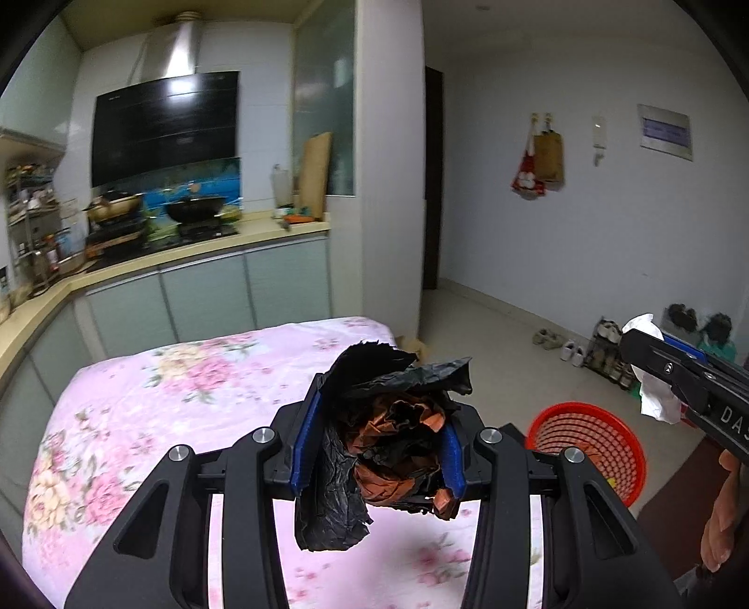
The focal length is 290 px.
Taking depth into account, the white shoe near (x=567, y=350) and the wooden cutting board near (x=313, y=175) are 176.0 centimetres apart.
